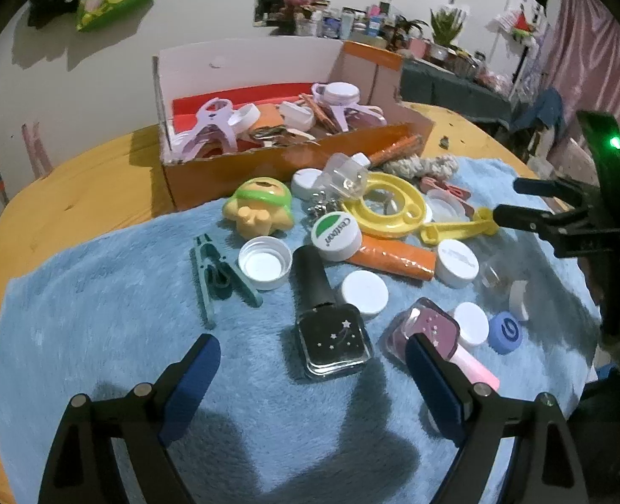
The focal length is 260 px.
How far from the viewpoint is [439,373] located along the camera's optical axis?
7.5 cm

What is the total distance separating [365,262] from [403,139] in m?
0.14

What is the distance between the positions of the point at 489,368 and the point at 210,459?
174mm

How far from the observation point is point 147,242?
0.16m

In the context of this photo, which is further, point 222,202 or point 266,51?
point 266,51

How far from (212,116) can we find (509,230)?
0.33 metres

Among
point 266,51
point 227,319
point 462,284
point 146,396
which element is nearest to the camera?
point 146,396

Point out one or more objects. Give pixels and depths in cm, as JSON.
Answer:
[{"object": "pink nail polish bottle", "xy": [426, 323], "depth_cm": 13.0}, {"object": "teal clip", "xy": [215, 276], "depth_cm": 14.1}, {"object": "black nail polish bottle", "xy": [333, 336], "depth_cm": 11.8}, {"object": "turtle toy", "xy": [261, 209], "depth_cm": 15.5}, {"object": "orange roll", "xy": [393, 257], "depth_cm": 16.1}, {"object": "orange cardboard box", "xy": [244, 171], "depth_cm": 17.9}]

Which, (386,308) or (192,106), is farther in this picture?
(192,106)

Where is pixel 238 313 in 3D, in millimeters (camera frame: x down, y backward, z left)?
(34, -140, 40)

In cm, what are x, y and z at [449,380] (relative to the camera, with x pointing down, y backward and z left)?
(4.2, -6.9, -4.6)

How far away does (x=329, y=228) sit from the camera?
163 mm

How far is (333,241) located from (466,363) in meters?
0.11

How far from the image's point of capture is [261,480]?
85 mm

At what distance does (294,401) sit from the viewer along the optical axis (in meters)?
0.11

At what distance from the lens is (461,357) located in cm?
11.9

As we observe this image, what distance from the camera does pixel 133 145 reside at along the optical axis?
0.855ft

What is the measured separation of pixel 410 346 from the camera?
102mm
